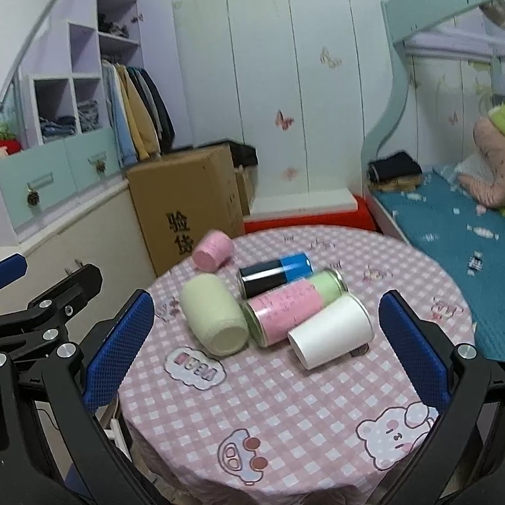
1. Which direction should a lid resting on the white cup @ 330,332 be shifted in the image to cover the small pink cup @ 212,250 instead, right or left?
Left
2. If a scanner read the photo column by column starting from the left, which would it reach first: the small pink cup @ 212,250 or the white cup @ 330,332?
The small pink cup
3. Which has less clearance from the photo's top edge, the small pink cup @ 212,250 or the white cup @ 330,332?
The small pink cup
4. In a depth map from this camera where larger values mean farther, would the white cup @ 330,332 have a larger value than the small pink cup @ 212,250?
No
